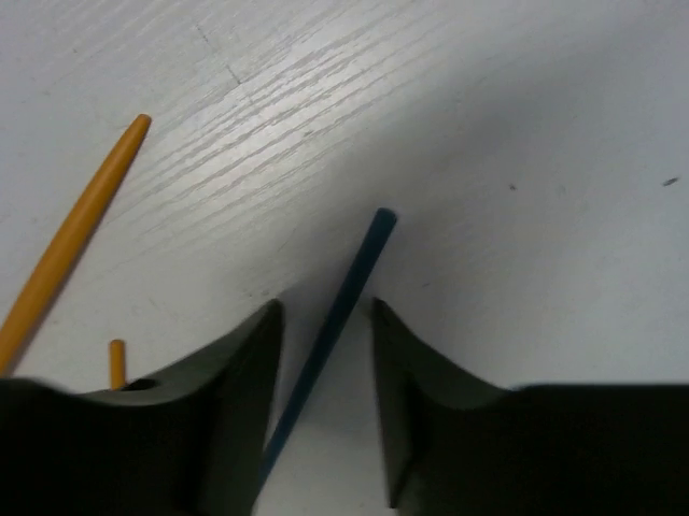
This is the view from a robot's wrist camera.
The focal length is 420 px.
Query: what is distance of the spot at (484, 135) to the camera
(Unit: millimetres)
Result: Maybe 134 mm.
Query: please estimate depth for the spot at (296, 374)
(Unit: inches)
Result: Its depth is about 6.2 in.
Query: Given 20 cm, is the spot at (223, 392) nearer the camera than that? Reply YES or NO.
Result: YES
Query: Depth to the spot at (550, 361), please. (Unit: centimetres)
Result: About 15.5 cm.
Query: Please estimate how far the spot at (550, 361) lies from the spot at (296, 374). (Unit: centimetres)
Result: They're about 9.4 cm apart.
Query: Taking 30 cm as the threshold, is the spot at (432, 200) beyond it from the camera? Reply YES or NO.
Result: NO
